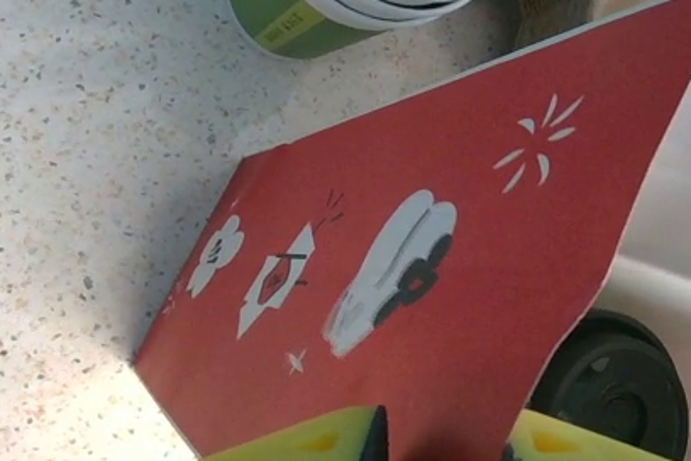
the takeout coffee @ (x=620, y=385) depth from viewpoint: 0.252 m.
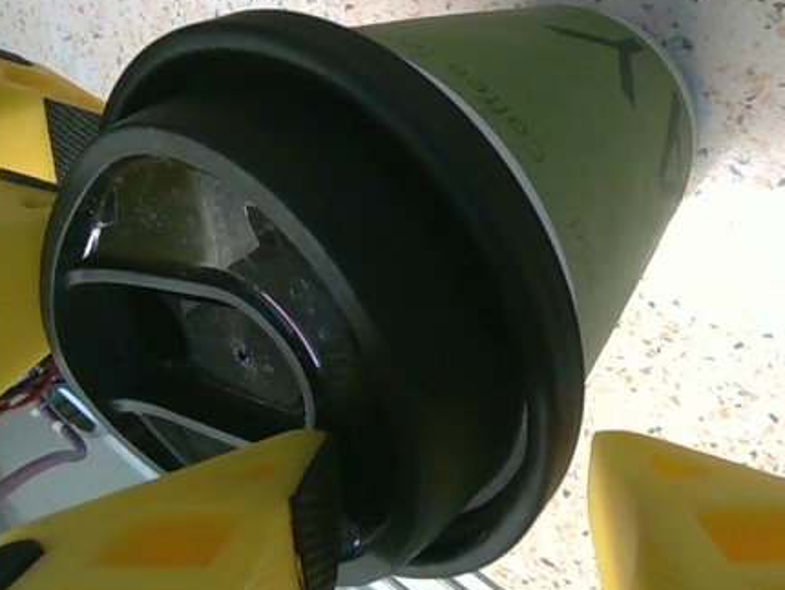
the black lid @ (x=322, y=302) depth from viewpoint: 0.081 m.
